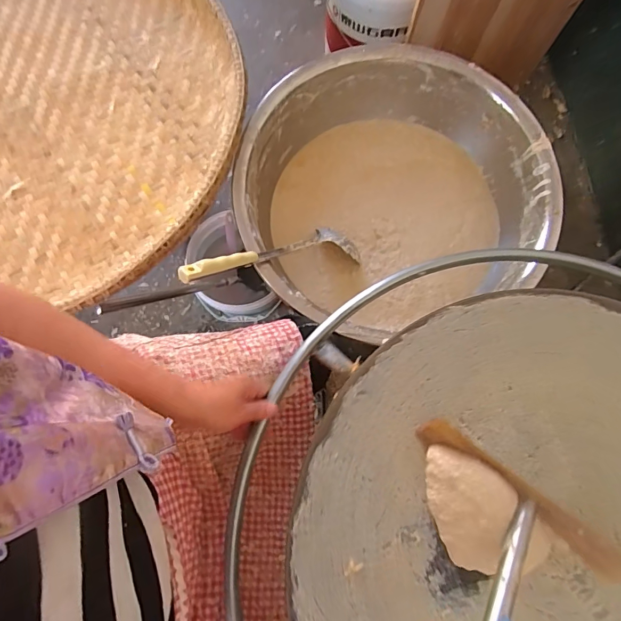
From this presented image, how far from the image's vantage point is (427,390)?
0.46 metres

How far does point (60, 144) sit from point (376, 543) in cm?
80.9

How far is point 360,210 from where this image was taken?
833 mm

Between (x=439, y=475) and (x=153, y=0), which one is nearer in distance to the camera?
(x=439, y=475)

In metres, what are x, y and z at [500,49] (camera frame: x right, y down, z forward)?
(0.437, -0.601, 0.954)

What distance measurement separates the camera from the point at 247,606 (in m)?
0.53

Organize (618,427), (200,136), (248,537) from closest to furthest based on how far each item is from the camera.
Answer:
(618,427) → (248,537) → (200,136)

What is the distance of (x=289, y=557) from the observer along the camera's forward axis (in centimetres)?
41.9

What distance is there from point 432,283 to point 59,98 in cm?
78.1

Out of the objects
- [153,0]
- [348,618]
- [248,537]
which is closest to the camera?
[348,618]

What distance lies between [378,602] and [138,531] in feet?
0.84

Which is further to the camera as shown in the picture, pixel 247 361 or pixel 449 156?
pixel 449 156

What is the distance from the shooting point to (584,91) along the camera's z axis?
110.1cm

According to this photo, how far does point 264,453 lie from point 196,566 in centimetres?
15.6

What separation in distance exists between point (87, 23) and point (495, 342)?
0.95 m

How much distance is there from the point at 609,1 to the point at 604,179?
404 millimetres

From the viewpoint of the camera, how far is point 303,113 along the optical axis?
84.2 cm

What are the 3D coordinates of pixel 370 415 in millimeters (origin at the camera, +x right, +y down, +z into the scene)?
(66, 115, 453)

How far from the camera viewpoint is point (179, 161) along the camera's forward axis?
750 millimetres

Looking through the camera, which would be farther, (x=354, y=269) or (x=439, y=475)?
(x=354, y=269)

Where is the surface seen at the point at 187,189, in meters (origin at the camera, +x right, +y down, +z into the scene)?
(-0.211, -0.206, 0.707)

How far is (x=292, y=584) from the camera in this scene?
0.41 m

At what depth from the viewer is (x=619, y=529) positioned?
426mm
